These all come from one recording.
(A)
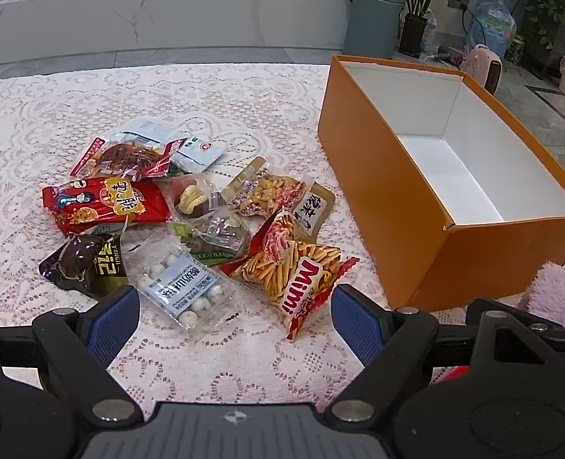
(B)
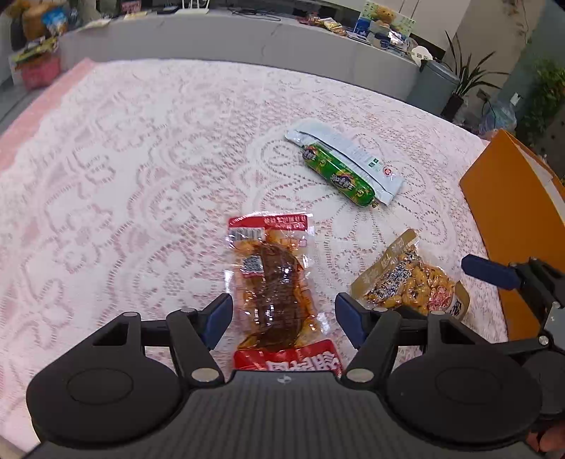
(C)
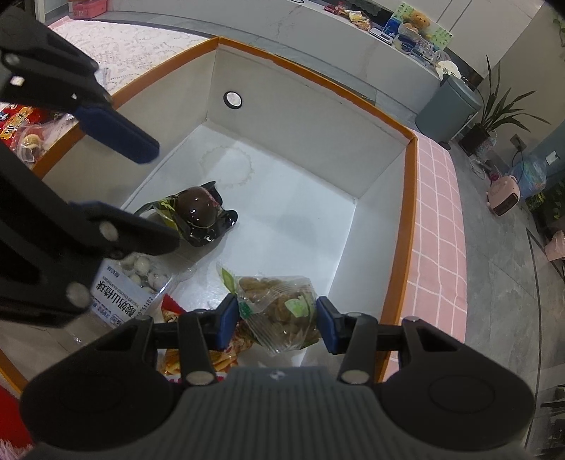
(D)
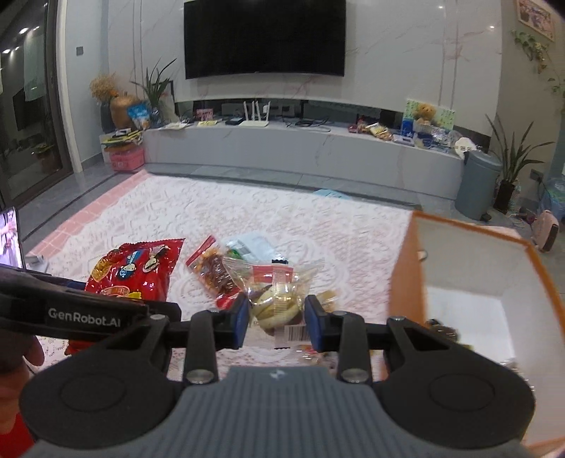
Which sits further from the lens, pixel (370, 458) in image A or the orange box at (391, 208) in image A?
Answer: I'd go with the orange box at (391, 208) in image A.
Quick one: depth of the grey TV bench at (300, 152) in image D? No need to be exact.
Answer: Its depth is about 65 inches.
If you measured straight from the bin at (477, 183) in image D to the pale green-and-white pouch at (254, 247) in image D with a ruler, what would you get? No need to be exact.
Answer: I get 58 inches.
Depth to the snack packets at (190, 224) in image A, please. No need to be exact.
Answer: About 13 inches.
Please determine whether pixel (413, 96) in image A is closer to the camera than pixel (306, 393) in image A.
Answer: No.
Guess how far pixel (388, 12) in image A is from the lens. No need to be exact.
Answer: Roughly 60 inches from the viewpoint.
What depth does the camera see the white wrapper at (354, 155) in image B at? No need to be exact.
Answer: About 11 inches.
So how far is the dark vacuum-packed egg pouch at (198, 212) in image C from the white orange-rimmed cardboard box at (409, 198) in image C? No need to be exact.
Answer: Around 6 inches, point to point.
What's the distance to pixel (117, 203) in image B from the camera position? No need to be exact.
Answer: 8 inches.
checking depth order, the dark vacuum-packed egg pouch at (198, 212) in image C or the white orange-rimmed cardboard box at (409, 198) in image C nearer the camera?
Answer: Closer: the white orange-rimmed cardboard box
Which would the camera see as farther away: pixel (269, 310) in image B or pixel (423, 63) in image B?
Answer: Pixel (423, 63) in image B, by depth.
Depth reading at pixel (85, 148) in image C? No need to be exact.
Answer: Pixel (85, 148) in image C sits about 5 inches away.
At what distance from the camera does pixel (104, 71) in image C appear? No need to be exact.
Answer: It's 11 inches away.
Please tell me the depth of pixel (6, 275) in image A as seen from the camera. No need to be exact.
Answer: It's about 12 inches away.
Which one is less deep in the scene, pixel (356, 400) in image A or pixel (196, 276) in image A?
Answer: I'd say pixel (356, 400) in image A.
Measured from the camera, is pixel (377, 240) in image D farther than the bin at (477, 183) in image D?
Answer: No.
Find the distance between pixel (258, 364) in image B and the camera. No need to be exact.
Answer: Looks like 5 inches.
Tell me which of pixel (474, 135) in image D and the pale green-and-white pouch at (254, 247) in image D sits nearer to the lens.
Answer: The pale green-and-white pouch at (254, 247) in image D is closer.
